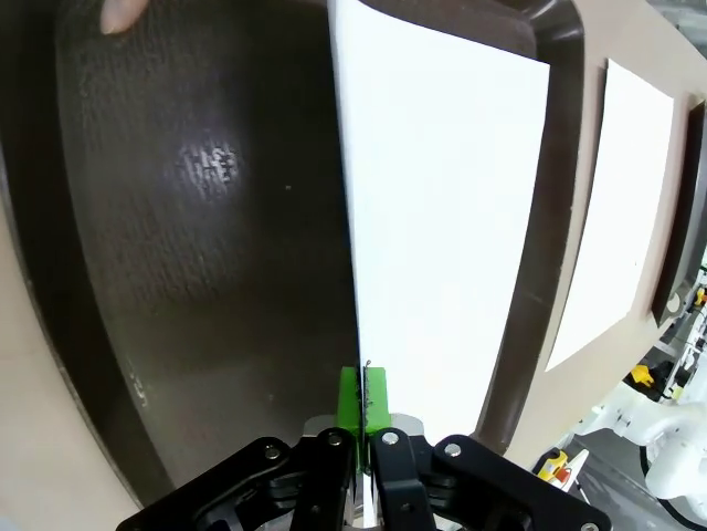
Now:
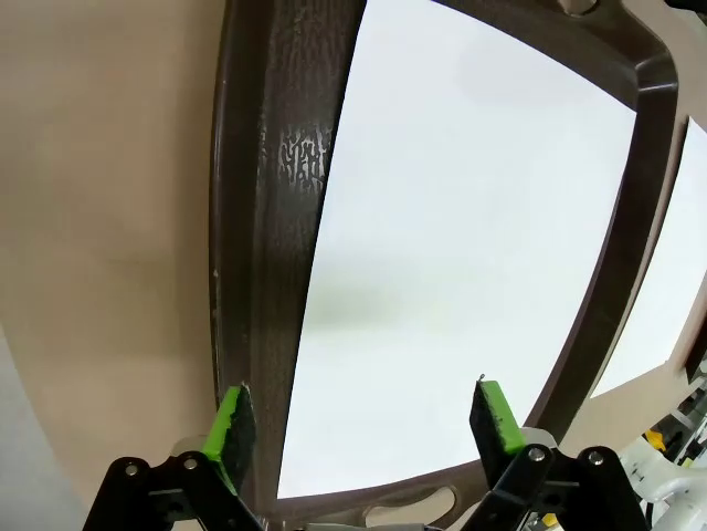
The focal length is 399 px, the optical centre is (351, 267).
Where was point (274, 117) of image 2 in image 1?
[82, 194]
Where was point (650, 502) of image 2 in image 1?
[642, 446]
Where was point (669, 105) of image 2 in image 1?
[577, 53]
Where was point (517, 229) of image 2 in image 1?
[399, 236]
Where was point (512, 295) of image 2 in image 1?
[411, 305]
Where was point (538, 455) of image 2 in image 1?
on the gripper
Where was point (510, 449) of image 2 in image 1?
on the gripper
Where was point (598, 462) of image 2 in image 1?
on the gripper
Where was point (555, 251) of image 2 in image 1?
[455, 247]
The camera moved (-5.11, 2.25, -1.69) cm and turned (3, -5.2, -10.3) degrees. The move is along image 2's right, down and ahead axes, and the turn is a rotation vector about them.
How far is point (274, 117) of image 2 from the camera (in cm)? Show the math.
In image 1: (82, 194)
Lens distortion: too large to triangulate
Depth by eye ≈ 14.8 cm
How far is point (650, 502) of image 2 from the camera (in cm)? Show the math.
In image 1: (642, 446)
Lens distortion: too large to triangulate
Depth by eye ≈ 64.4 cm
